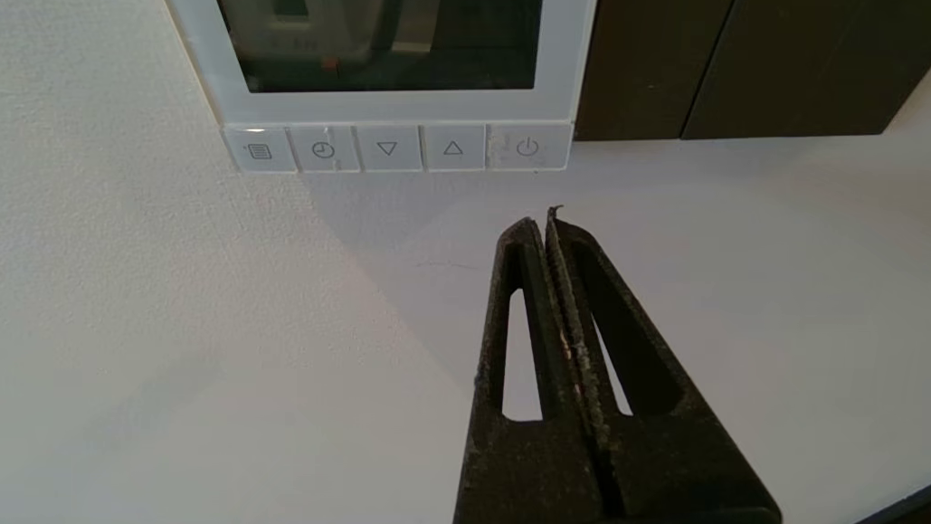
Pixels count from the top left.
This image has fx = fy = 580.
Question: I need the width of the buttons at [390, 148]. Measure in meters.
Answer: 0.016 m.

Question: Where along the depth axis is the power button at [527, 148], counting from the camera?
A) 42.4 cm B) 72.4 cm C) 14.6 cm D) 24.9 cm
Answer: C) 14.6 cm

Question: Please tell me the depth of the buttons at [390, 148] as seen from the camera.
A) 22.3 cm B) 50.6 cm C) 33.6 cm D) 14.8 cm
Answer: D) 14.8 cm

